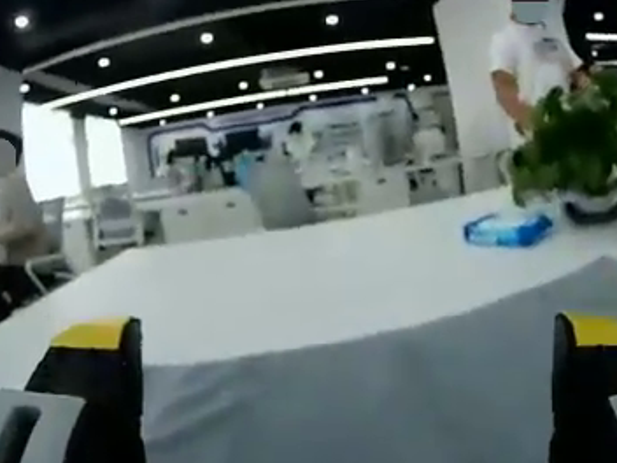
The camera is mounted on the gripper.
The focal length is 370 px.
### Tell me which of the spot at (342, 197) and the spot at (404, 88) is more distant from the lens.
spot at (404, 88)

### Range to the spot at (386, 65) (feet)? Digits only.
18.2

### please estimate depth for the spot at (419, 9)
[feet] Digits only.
14.1

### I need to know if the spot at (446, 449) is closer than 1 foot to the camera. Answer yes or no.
Yes

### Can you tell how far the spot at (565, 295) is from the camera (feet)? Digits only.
1.3

